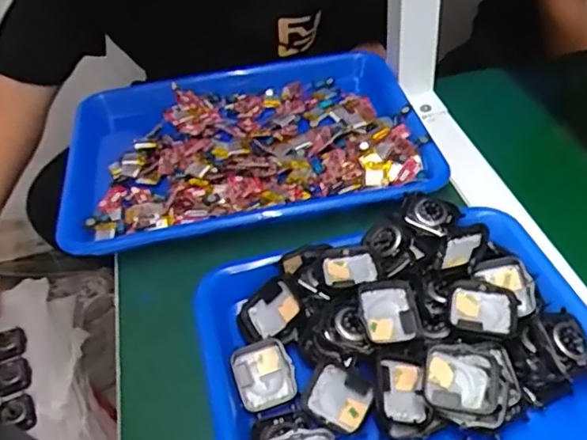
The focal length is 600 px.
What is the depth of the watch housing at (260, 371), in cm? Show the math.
Edges: (254, 342), (275, 406)
True size ≈ 4.4 cm
Size in the image = √((275 - 254)² + (406 - 342)²) = 67 px
Distance from the camera = focal length · true size / size in the image = 600 · 4.4 / 67 = 39.4 cm
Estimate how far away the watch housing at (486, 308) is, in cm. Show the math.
Edges: (448, 309), (517, 309)
True size ≈ 4.5 cm
Size in the image = 517 - 448 = 69 px
Distance from the camera = focal length · true size / size in the image = 600 · 4.5 / 69 = 39.1 cm
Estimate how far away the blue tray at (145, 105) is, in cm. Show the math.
Edges: (56, 224), (439, 150)
True size ≈ 38.4 cm
Size in the image = √((439 - 56)² + (224 - 150)²) = 390 px
Distance from the camera = focal length · true size / size in the image = 600 · 38.4 / 390 = 59.1 cm
